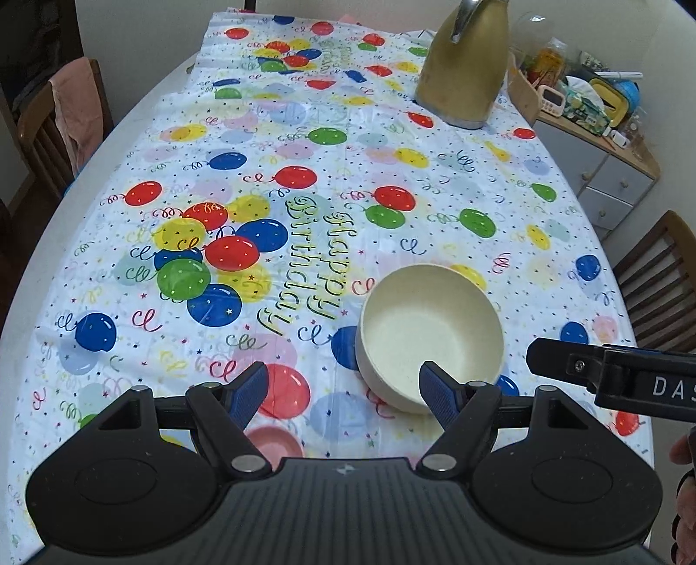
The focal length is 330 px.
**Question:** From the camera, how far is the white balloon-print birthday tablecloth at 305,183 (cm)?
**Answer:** Estimated at 35.3 cm.

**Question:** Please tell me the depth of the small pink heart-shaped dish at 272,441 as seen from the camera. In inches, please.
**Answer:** 8.1 in or so.

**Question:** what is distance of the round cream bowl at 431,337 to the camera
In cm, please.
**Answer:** 26.7 cm from the camera.

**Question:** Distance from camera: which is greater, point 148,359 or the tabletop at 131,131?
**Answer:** It would be the tabletop at 131,131.

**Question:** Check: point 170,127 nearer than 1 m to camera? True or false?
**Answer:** true

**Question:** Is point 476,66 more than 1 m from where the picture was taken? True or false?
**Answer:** false

